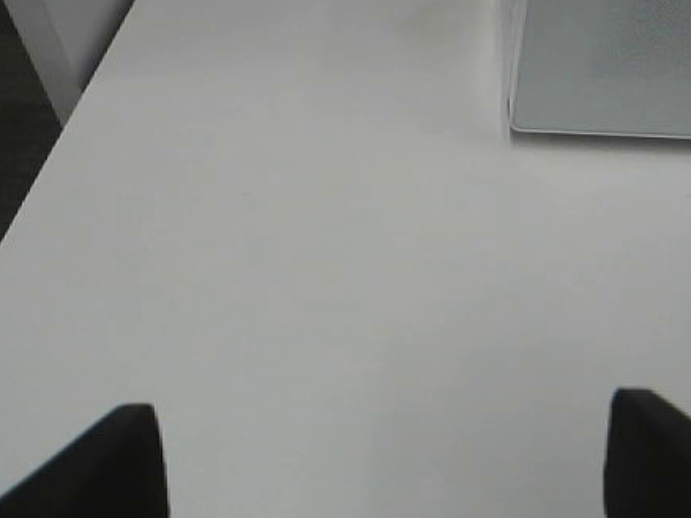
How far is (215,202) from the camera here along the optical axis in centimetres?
54.5

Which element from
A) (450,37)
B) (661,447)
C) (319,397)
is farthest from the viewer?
(450,37)

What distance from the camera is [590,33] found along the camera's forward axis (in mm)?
483

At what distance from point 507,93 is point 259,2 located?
0.267 meters

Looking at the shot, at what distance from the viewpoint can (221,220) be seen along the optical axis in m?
0.532

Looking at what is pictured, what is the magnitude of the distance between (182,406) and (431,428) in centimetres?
13.7

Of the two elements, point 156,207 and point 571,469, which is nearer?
point 571,469

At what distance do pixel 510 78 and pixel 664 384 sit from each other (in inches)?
9.64

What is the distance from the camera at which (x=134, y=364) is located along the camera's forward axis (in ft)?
1.493

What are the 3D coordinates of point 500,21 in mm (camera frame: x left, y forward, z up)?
(-136, 678, 208)

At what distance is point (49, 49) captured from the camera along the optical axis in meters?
0.640

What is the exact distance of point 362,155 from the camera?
22.37 inches

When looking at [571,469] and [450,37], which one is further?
[450,37]

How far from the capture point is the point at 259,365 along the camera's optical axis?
1.469 feet

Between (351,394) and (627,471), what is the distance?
32.6cm

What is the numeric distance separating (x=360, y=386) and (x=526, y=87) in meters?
0.236

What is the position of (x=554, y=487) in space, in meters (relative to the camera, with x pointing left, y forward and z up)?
(-0.105, 0.385, -0.114)

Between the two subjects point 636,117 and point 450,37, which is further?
point 450,37

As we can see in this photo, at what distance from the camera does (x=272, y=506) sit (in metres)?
0.390

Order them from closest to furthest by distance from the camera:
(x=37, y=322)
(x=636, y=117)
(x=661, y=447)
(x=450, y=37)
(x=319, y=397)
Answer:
(x=661, y=447) → (x=319, y=397) → (x=37, y=322) → (x=636, y=117) → (x=450, y=37)

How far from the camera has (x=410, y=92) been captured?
61.6cm

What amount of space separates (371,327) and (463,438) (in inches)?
3.50

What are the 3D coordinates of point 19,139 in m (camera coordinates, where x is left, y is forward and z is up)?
(0.743, 1.845, 0.272)
